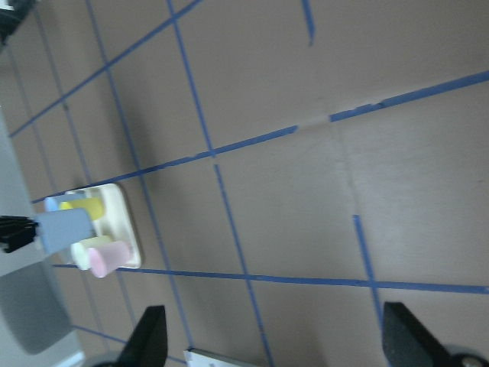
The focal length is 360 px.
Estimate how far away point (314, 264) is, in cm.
55.9
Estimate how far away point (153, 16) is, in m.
0.648
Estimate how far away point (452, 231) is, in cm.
42.1
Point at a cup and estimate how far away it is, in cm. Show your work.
Location: (108, 256)
Edge pixels: (106, 244), (113, 270)
Size in pixels = sqrt((113 - 106)^2 + (270 - 244)^2) = 27 px
Actual size: about 6.6 cm
Distance = focal length * actual size / size in pixels = 360 * 6.6 / 27 = 88.0 cm
